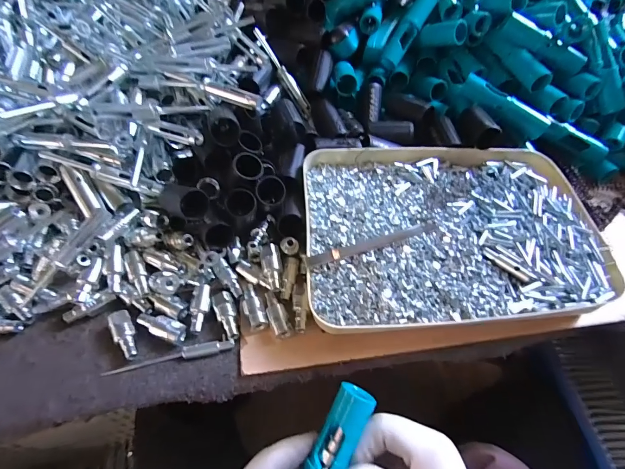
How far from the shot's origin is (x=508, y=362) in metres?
0.636

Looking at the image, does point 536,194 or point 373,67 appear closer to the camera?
point 536,194

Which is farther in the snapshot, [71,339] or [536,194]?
[536,194]

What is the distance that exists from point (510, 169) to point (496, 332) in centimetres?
22.1

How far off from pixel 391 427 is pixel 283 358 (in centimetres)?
12.4

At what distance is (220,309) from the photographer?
37.6cm

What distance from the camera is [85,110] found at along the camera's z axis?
1.236ft

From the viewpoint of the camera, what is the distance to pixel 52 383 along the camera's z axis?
341mm

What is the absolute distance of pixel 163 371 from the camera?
348 millimetres

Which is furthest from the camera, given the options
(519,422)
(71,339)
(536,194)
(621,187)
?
(519,422)

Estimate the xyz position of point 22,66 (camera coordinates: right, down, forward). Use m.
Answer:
(-0.392, -0.226, 0.471)

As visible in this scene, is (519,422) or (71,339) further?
(519,422)

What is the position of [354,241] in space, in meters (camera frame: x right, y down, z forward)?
(0.045, 0.008, 0.368)

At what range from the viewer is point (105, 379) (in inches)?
13.48

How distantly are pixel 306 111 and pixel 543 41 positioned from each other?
1.093 ft

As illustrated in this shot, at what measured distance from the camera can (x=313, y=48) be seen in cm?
51.2

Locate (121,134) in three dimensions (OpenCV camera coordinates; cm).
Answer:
(-22.0, -11.5, 40.3)

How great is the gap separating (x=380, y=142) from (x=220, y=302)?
28.1 centimetres

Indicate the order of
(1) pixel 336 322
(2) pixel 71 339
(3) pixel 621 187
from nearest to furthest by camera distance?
(1) pixel 336 322 → (2) pixel 71 339 → (3) pixel 621 187

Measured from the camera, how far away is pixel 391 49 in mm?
524

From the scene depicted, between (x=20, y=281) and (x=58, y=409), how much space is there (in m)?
0.150

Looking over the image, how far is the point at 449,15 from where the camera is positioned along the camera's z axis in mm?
513

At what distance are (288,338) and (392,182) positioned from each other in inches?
8.77
